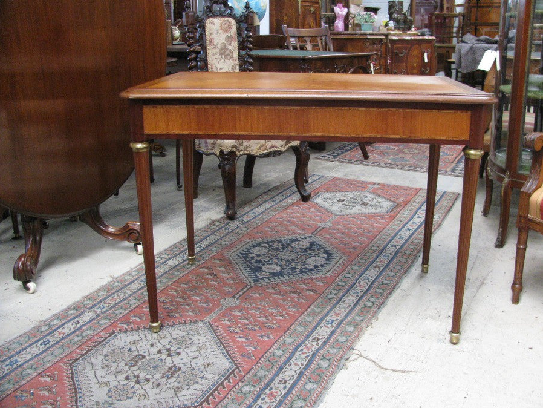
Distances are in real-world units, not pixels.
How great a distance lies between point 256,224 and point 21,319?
1.30 metres

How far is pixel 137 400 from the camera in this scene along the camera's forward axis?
1.52 meters

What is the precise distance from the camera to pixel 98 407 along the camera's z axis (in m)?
1.49

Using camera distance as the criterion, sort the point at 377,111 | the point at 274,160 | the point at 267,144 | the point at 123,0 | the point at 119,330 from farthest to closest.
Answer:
the point at 274,160 > the point at 267,144 > the point at 123,0 > the point at 119,330 > the point at 377,111

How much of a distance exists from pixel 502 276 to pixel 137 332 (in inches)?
60.9

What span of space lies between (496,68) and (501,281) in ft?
3.88

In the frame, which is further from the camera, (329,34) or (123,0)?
(329,34)

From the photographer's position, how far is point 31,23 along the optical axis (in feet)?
6.96

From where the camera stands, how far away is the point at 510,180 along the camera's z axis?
2.48m

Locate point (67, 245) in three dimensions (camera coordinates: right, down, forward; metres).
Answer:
(-1.03, 0.21, 2.62)

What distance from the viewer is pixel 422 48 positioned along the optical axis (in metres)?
5.90

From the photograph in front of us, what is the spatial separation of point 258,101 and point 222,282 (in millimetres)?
920

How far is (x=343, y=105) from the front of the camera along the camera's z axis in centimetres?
157

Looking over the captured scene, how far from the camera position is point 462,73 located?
259 inches

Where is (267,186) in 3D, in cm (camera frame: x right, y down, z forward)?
(-3, -12, 362)

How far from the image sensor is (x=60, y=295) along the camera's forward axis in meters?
2.14

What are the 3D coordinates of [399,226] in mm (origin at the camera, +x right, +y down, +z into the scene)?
(697, 120, 2834)

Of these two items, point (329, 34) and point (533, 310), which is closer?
point (533, 310)

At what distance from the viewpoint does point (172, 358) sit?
171 centimetres

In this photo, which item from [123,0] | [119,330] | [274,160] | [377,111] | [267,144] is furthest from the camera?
[274,160]

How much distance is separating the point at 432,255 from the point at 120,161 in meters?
1.58

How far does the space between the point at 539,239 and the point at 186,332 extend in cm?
186

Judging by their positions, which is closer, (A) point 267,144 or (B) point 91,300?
(B) point 91,300
